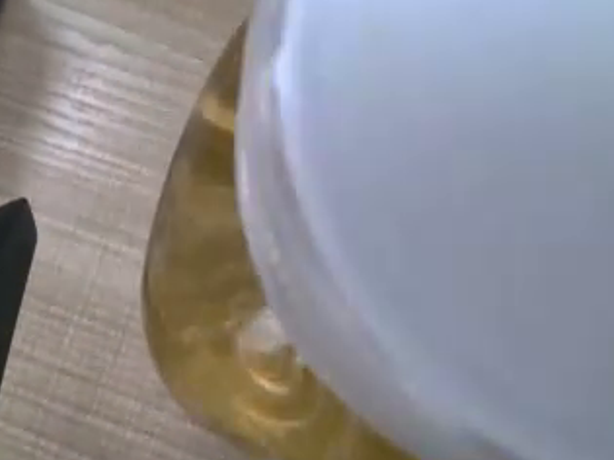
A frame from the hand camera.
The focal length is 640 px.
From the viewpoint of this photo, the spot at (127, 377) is 7 inches away.
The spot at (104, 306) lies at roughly 7 inches from the camera.
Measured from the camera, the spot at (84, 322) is 7 inches away.
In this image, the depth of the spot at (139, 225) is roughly 8 inches.
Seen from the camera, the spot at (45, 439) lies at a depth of 7 inches.
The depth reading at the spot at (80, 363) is 7 inches.
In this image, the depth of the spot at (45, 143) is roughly 8 inches.
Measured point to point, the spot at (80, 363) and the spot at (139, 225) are 2 inches apart.
